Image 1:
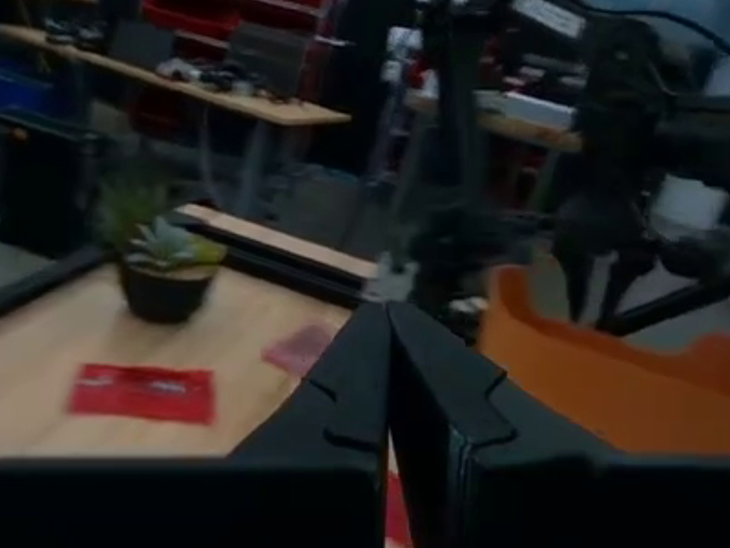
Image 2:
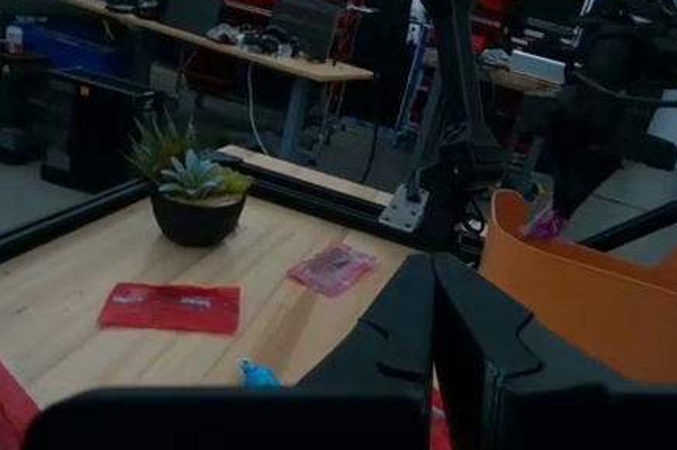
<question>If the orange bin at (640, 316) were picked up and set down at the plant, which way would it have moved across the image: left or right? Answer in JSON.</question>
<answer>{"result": "left"}</answer>
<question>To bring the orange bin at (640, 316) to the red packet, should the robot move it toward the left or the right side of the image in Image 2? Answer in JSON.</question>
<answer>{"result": "left"}</answer>
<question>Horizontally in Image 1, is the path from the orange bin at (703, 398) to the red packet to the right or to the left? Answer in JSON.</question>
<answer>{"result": "left"}</answer>
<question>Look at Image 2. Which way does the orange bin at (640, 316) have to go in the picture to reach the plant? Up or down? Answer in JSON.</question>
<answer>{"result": "up"}</answer>
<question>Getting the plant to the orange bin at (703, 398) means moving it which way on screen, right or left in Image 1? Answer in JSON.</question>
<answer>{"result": "right"}</answer>
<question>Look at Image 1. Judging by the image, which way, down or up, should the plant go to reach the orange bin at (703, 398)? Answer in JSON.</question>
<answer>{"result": "down"}</answer>
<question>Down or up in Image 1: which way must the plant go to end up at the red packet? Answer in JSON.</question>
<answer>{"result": "down"}</answer>
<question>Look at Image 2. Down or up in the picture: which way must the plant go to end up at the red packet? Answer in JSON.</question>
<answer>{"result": "down"}</answer>
